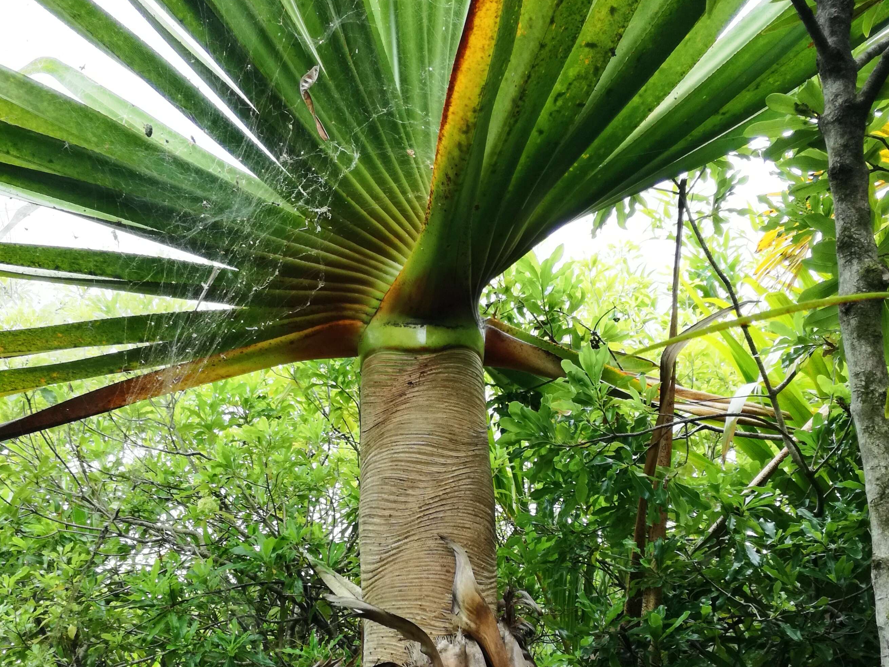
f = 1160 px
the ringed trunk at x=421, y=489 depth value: 1.5 metres
